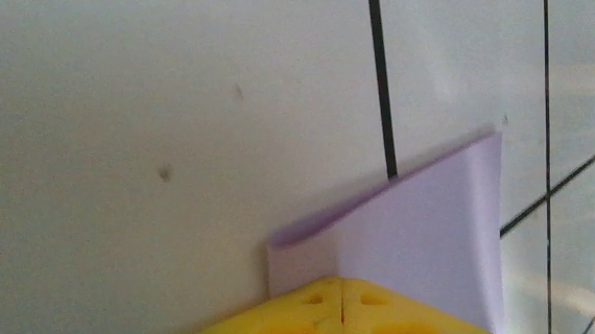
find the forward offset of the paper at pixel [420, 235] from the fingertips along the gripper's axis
It's 0.025 m.
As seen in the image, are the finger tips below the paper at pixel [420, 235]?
Yes.
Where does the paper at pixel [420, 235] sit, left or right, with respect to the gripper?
From what I can see, right.
